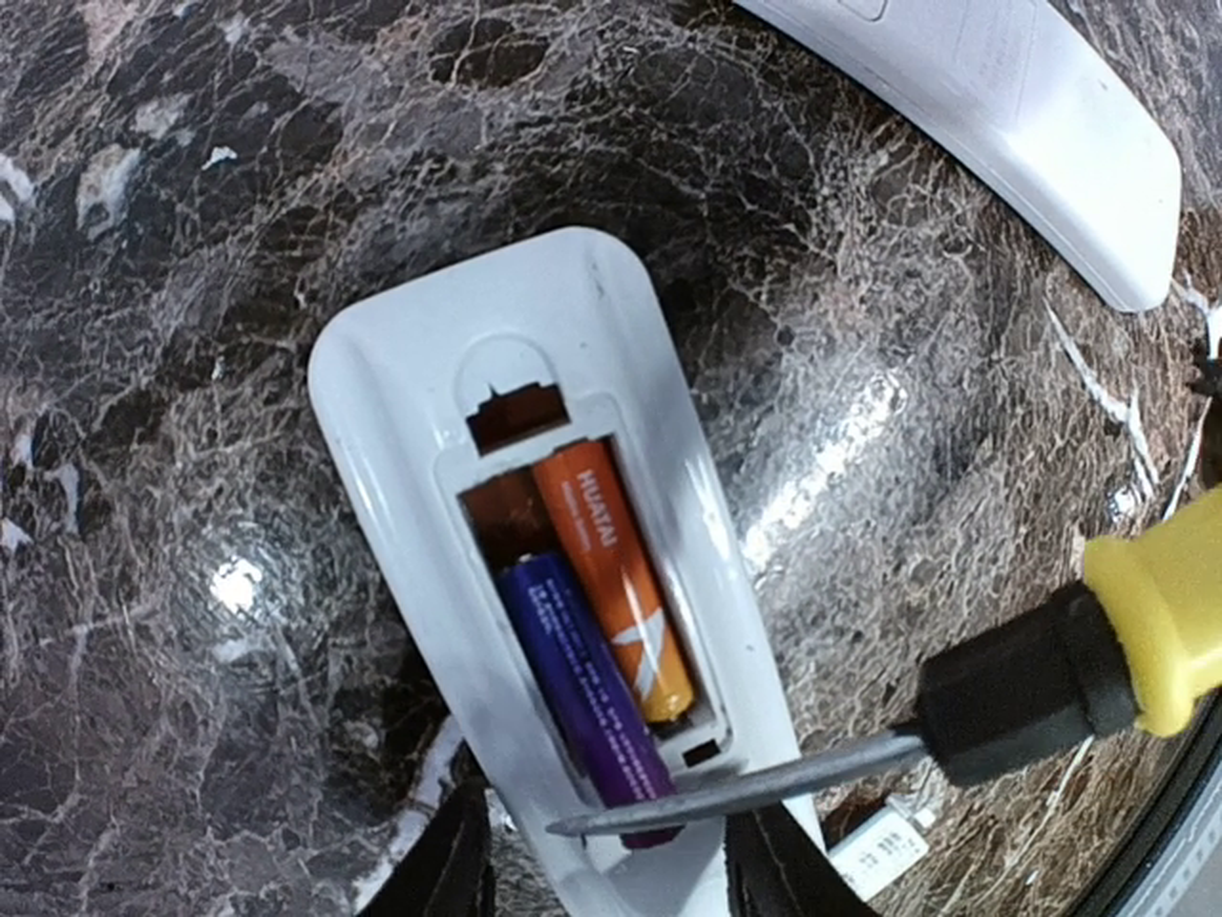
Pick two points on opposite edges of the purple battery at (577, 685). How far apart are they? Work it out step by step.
Actual size ≈ 1.1 cm
Endpoints: (546, 701), (616, 666)
Apparent size = √((616 − 546)² + (701 − 666)²) = 78 px
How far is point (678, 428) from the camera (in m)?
0.088
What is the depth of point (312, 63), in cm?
8.9
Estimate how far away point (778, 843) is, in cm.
7.0
